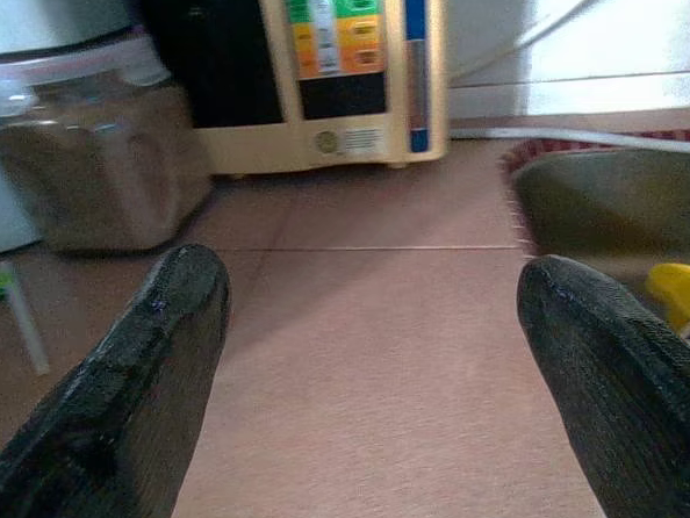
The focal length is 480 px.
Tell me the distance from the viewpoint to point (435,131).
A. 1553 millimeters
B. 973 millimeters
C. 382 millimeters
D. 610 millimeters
C
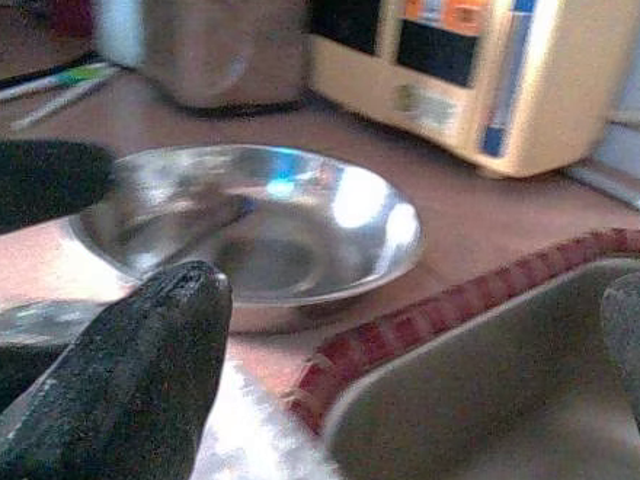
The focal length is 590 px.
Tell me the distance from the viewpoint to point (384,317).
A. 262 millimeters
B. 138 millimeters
A
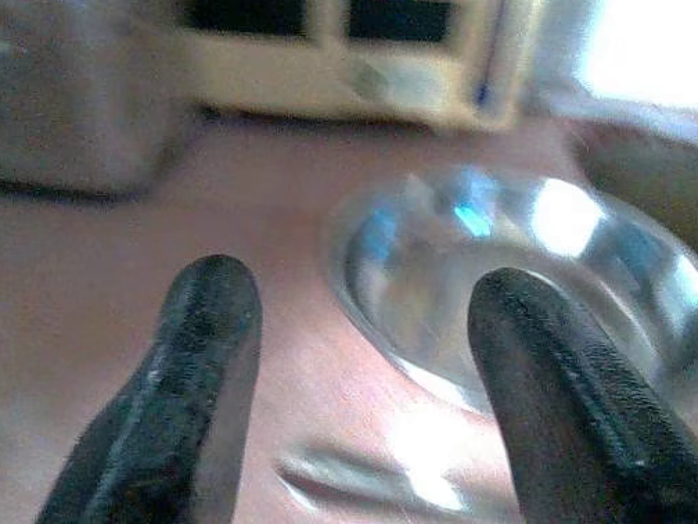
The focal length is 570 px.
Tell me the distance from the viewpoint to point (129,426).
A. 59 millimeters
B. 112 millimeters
A
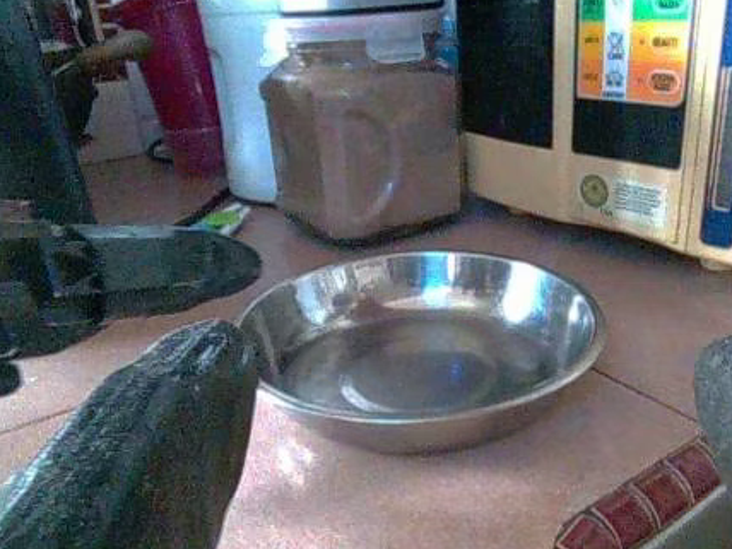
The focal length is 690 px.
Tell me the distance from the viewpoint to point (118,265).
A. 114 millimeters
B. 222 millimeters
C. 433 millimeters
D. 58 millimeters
B
